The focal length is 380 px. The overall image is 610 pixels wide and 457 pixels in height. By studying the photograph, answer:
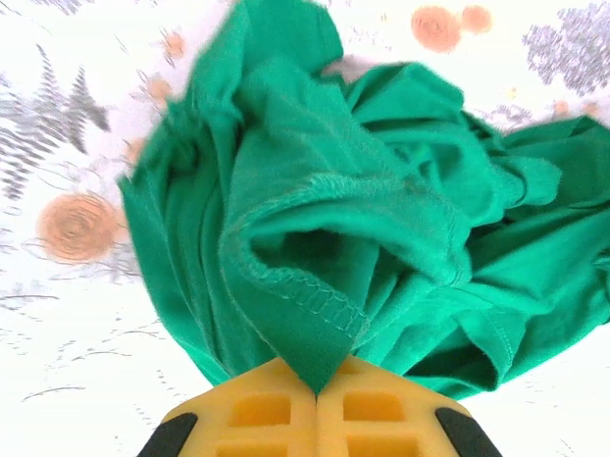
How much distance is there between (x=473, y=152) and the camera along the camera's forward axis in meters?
0.19

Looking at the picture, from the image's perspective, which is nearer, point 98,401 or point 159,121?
point 98,401

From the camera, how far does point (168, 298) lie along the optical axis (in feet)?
0.63

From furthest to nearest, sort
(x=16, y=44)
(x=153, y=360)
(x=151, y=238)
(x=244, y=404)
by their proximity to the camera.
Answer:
(x=16, y=44), (x=153, y=360), (x=151, y=238), (x=244, y=404)

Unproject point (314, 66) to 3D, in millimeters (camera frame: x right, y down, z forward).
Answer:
(6, -106, 249)

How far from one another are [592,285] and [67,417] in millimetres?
312

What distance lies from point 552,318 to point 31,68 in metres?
0.35

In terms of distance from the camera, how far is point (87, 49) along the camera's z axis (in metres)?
0.24

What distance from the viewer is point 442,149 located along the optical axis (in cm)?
18.9

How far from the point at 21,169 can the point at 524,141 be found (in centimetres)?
33.6

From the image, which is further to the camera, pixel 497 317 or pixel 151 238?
pixel 497 317

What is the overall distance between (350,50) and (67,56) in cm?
18.8

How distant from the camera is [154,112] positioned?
0.788ft

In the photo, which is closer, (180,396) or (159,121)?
(180,396)

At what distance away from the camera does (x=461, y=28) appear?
302 millimetres

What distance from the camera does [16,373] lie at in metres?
0.20

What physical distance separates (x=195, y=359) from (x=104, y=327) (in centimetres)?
5.5

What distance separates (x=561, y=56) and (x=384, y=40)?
15.9cm

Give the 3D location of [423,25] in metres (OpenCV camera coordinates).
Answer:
(0.092, -0.158, 0.295)

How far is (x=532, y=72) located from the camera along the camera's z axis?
0.31m

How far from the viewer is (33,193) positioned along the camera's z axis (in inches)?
8.57

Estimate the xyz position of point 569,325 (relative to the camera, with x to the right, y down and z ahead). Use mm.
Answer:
(162, 59, 231)

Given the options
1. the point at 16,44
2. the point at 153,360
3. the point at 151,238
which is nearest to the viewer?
the point at 151,238
